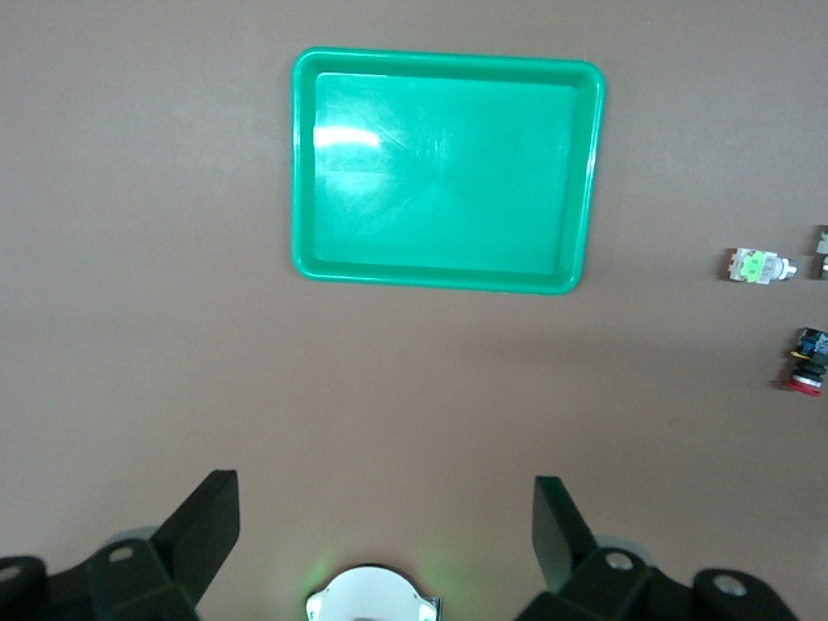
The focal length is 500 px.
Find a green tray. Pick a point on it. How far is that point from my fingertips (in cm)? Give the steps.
Where the fingertips would meet: at (386, 505), depth ≈ 16.4 cm
Green tray: at (444, 167), depth ≈ 57.8 cm
Forward = object depth - fingertip depth = 57.8 - 16.4 = 41.4 cm
Right of the fingertips ≈ 4.1 cm
Down from the fingertips ≈ -23.4 cm
Straight-line distance = √(forward² + right² + down²) = √(41.4² + 4.1² + (-23.4)²) = 47.7 cm
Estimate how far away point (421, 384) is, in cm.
64.4
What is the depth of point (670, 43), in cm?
54.1
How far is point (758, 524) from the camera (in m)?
0.681
